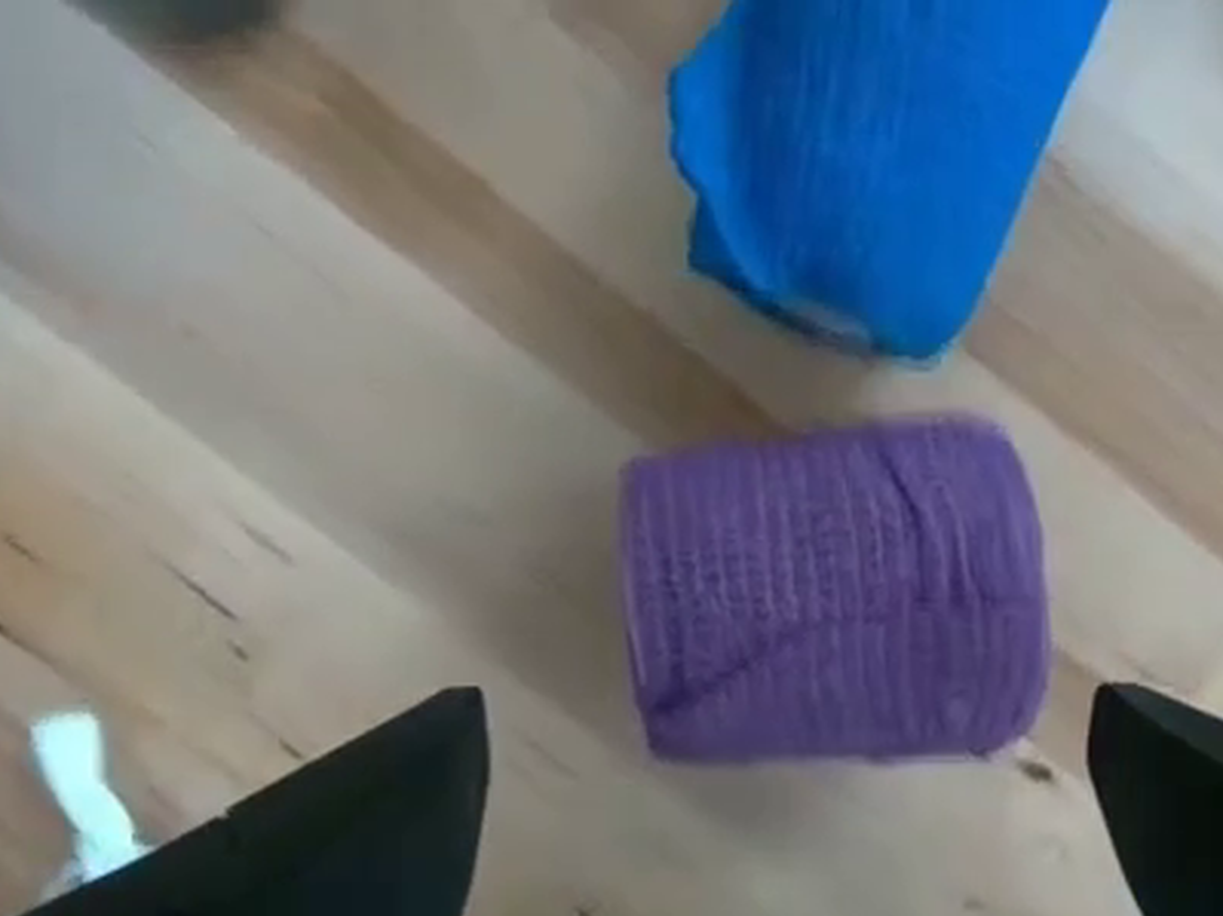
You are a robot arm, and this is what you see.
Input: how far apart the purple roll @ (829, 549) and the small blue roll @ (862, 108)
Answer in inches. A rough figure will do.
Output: approx. 2 in
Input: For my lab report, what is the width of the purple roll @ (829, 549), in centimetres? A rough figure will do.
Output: approx. 5 cm
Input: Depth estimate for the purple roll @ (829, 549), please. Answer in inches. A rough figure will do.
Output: approx. 5 in
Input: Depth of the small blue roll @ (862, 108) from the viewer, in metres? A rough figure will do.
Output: approx. 0.12 m
